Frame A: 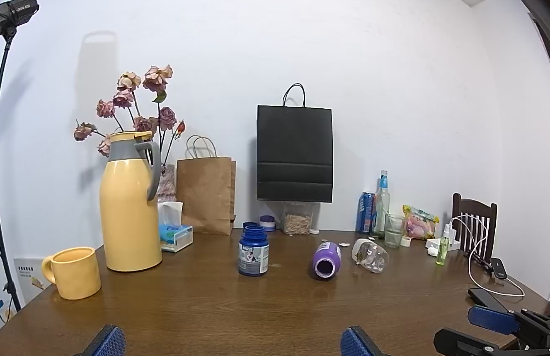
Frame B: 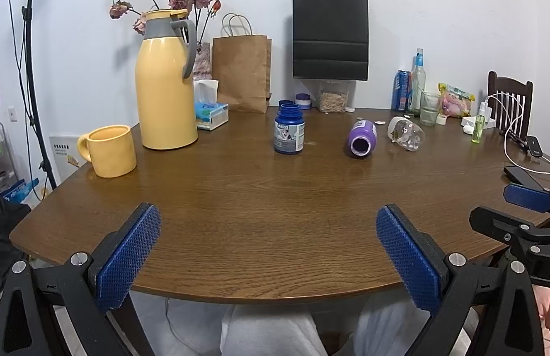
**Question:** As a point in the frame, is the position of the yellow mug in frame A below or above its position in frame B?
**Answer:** below

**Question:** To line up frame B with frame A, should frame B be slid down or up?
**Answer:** down

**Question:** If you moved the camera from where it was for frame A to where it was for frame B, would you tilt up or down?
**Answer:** down

